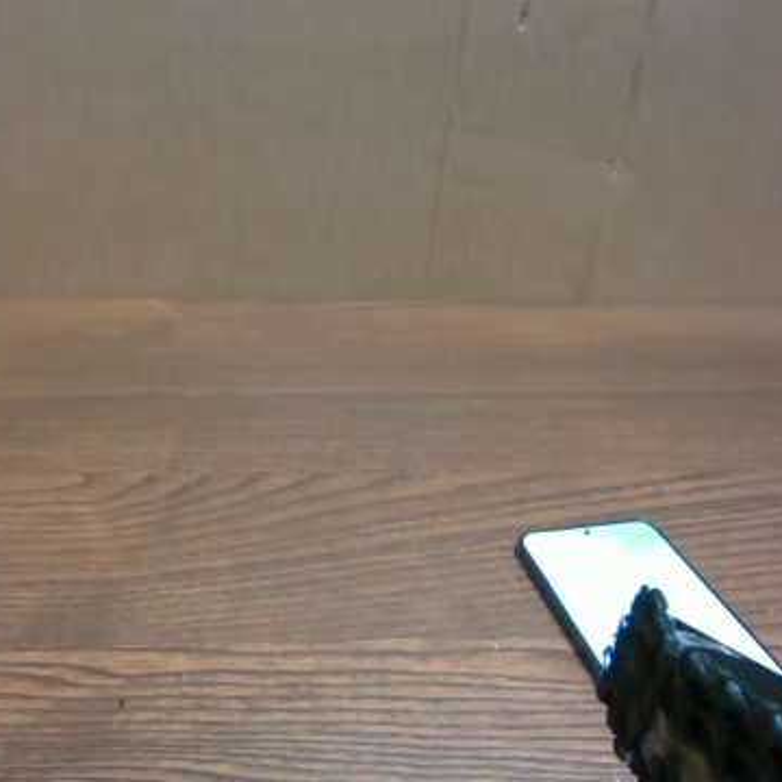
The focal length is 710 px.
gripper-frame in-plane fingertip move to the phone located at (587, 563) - Right 14.4 cm; down 15.1 cm.
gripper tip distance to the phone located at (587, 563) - 28.7 cm.
